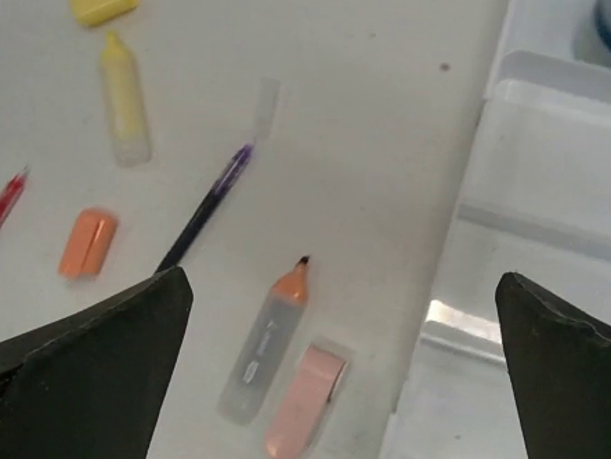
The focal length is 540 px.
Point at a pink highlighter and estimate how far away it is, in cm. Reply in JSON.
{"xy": [299, 416], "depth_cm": 29.0}
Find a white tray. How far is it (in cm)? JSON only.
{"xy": [588, 158], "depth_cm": 34.5}
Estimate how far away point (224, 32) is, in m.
0.387
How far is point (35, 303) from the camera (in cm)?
35.1
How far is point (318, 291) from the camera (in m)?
0.341
